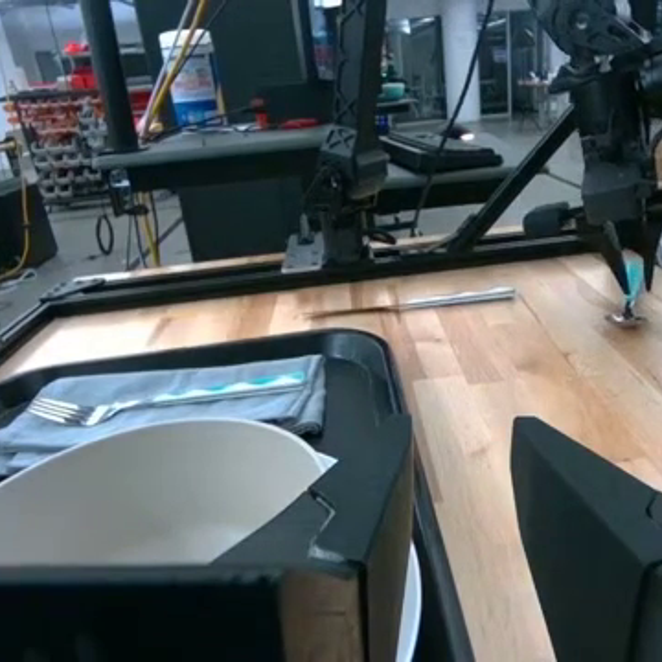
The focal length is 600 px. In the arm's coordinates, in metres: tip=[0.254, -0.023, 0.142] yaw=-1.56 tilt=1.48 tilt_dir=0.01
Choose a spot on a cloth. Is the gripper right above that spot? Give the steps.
Cloth: at (21, 444)
Going straight down, the gripper lands: below the picture
Error right in the picture: about -0.306 m
Error up in the picture: about 0.265 m
Picture right, in the arm's axes = (cos(yaw), sin(yaw)) = (cos(-1.56), sin(-1.56)) = (0.011, -1.000)
Picture up, in the arm's axes = (-sin(yaw), cos(yaw)) = (1.000, 0.011)
Move = error right * picture right + error up * picture up = -0.306 * (0.011, -1.000) + 0.265 * (1.000, 0.011) = (0.262, 0.309) m
Goal = tip + move = (0.254, -0.023) + (0.262, 0.309) = (0.516, 0.286) m
Length of the move = sqrt(0.262^2 + 0.309^2) = 0.405 m
Lined up (within 0.02 m)? 0.405 >= 0.02, so no
